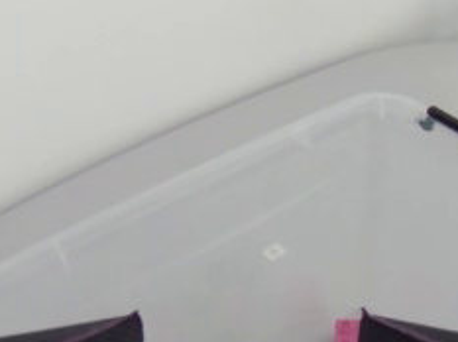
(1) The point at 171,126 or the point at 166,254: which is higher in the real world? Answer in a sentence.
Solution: The point at 166,254 is higher.
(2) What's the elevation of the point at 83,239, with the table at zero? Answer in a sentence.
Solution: It's 172 millimeters up.
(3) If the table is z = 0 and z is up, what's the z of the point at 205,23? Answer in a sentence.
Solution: Its height is 127 millimeters.
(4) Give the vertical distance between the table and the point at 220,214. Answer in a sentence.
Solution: It's 150 millimeters up.
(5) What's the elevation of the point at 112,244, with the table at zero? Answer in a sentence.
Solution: It's 163 millimeters up.
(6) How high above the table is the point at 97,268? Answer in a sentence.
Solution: Its height is 155 millimeters.
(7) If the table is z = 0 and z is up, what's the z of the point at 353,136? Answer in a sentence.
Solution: Its height is 160 millimeters.
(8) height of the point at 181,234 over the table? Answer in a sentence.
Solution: Its height is 151 millimeters.
